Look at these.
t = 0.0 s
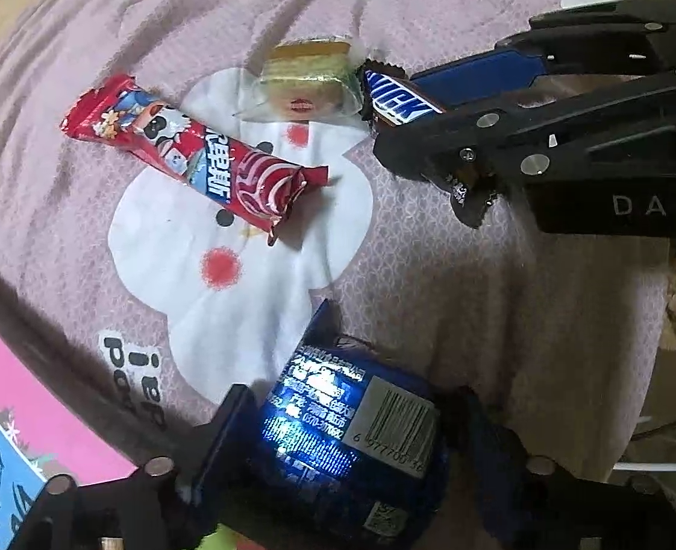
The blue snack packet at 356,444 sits 3.8 inches from the camera.
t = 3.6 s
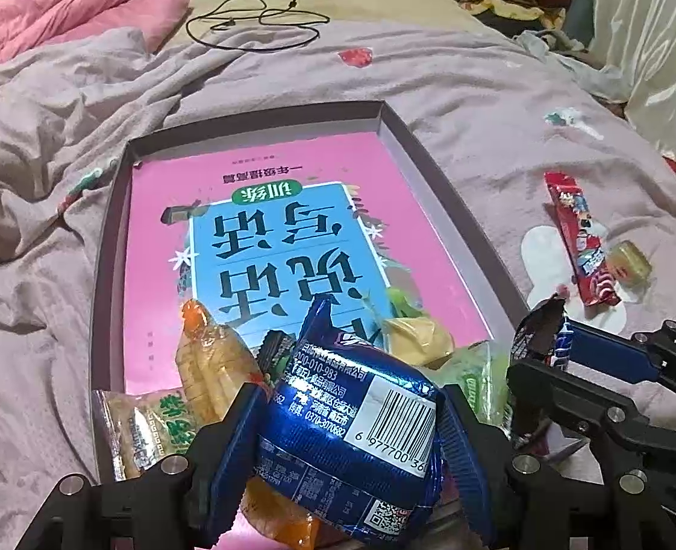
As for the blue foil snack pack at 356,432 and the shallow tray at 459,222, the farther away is the shallow tray.
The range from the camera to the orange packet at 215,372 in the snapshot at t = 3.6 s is 4.8 inches.
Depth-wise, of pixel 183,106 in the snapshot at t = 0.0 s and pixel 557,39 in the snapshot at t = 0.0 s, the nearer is pixel 557,39 in the snapshot at t = 0.0 s.
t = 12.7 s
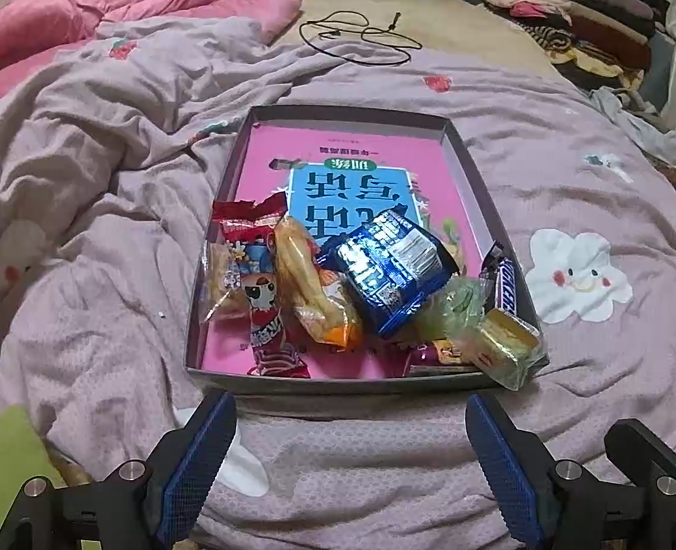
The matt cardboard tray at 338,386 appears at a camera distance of 8.0 inches.
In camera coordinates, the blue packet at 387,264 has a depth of 8.1 inches.
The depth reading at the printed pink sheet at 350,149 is 14.7 inches.
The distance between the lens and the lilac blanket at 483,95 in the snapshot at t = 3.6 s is 15.6 inches.
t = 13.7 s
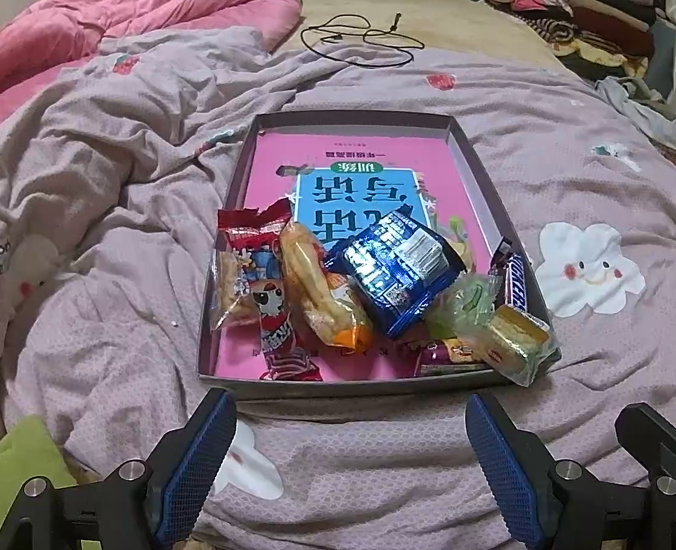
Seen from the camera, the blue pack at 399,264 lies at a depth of 8.1 inches.
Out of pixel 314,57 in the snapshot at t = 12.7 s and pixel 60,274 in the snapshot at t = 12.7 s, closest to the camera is pixel 60,274 in the snapshot at t = 12.7 s.
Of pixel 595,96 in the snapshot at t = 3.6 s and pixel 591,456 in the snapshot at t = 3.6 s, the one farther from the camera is pixel 595,96 in the snapshot at t = 3.6 s.
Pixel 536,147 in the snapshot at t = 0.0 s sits 3.1 inches from the camera.
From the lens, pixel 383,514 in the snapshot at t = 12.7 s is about 7.4 inches away.
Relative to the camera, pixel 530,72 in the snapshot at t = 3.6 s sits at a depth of 19.2 inches.
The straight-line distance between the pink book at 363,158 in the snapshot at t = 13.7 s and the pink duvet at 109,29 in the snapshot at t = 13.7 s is 28.8 inches.
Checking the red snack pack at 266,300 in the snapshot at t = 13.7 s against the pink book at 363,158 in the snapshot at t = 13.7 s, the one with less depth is the red snack pack.
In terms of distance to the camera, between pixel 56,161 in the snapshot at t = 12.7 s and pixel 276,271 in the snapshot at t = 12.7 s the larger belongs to pixel 56,161 in the snapshot at t = 12.7 s.
